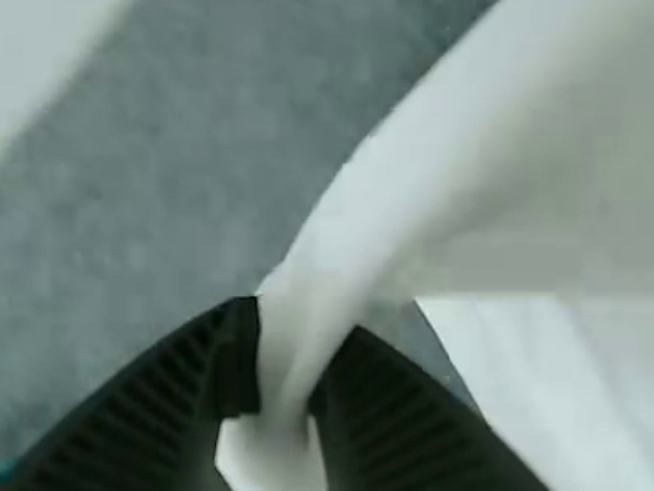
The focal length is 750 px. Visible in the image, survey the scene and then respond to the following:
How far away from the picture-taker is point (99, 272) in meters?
0.290

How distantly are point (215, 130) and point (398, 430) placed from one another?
18.2 centimetres

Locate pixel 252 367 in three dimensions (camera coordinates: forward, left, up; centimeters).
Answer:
(12.4, 1.2, -2.0)

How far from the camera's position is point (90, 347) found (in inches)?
11.59

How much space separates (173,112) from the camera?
0.894 feet

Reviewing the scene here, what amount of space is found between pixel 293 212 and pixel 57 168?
4.08 inches

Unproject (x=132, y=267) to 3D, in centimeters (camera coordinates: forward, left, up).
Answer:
(28.4, 7.3, -0.8)

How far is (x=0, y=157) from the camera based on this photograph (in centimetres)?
30.3

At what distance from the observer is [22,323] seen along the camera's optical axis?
1.009 ft

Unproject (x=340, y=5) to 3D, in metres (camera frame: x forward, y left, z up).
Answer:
(0.245, -0.004, 0.079)

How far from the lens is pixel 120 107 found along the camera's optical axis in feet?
0.922

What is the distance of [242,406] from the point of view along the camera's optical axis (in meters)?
0.123

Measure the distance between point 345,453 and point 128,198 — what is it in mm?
201

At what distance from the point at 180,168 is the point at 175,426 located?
0.597 feet

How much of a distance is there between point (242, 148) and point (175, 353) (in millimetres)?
157

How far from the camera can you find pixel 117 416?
0.101 meters

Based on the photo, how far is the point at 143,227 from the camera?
11.08 inches

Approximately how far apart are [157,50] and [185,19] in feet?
0.054
